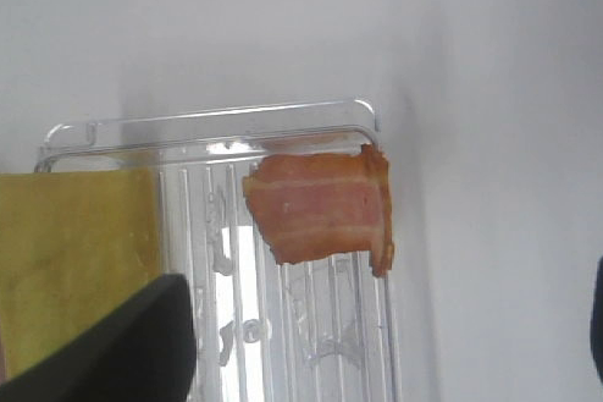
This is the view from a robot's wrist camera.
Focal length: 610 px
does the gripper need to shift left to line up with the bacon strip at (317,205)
Yep
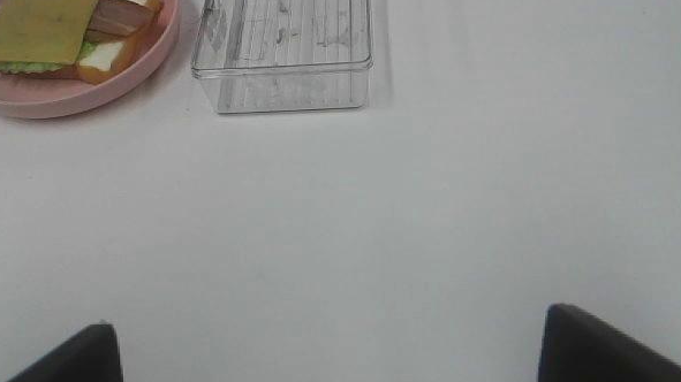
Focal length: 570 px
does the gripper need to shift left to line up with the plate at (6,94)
Yep
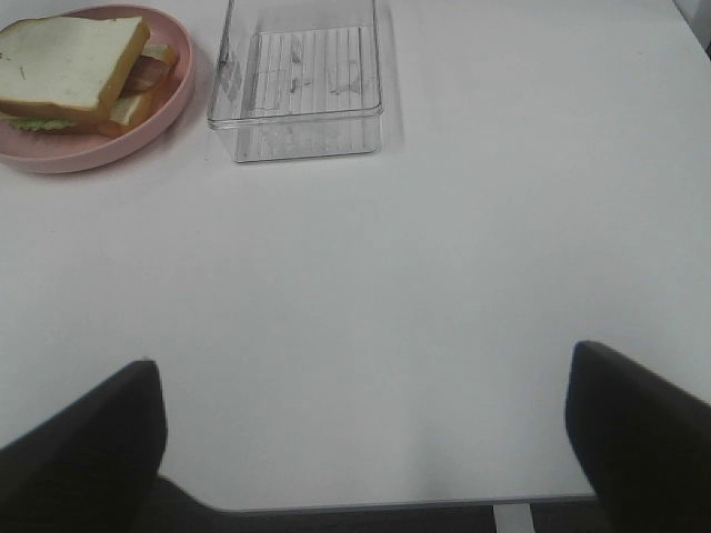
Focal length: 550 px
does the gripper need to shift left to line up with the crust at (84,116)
Yep
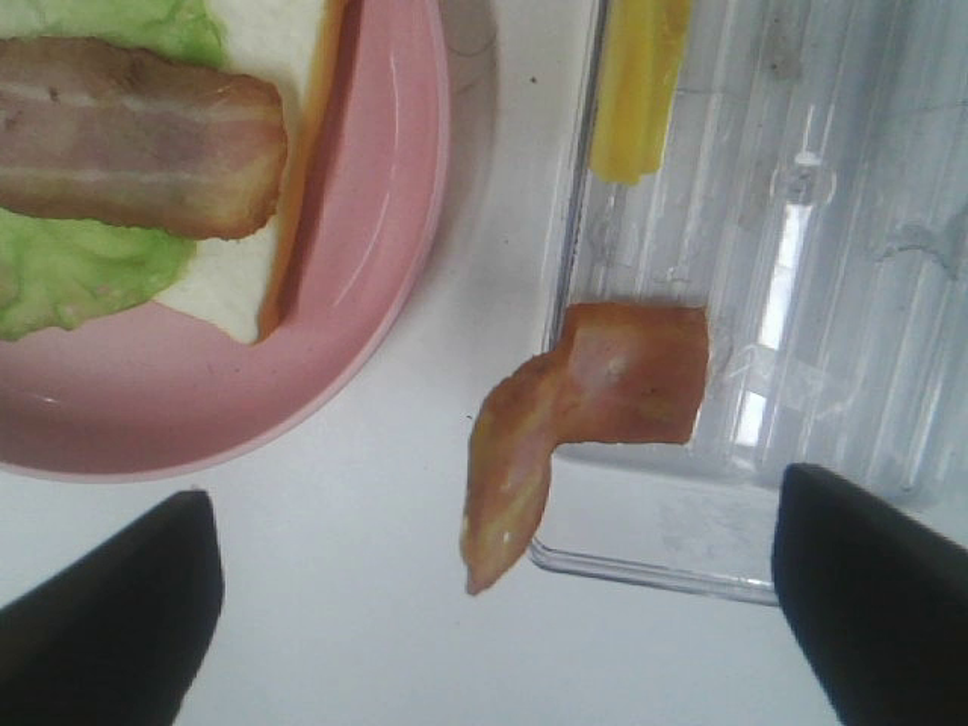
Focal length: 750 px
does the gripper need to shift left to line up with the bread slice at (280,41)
Yep
